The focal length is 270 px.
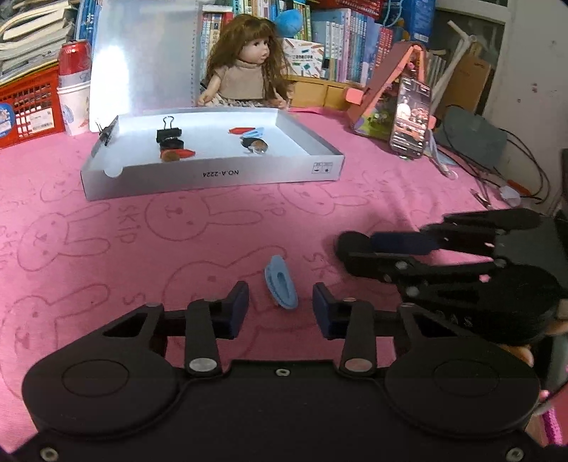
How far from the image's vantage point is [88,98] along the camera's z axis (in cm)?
35.2

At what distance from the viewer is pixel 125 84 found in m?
0.39

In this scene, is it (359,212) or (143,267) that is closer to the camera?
(143,267)

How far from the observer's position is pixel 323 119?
23.92 inches

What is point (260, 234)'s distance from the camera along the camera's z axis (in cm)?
22.7

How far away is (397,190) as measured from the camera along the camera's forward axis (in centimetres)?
35.4

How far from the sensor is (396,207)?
0.31 meters

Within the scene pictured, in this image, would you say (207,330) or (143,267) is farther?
(143,267)

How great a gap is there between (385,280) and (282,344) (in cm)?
8.3

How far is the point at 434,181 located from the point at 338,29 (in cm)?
48.0

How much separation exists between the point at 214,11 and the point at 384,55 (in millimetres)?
535

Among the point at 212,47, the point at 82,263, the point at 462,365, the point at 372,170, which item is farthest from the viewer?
the point at 212,47

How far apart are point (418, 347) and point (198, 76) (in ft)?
1.82

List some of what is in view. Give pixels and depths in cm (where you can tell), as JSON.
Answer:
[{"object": "small blue clip", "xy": [280, 283], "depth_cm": 17.6}, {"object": "propped clear clipboard", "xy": [142, 60]}, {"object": "doll", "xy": [247, 68], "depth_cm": 46.4}, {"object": "silver tray", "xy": [213, 176], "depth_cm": 26.3}, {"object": "red crate", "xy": [25, 107]}, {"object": "stand", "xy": [380, 84], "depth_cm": 48.6}]

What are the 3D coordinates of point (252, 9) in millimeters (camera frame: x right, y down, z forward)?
(-75, -527, 492)

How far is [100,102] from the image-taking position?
365mm

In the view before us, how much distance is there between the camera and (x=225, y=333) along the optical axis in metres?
0.10

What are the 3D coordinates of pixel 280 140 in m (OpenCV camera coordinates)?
(-0.004, -0.137, 0.420)
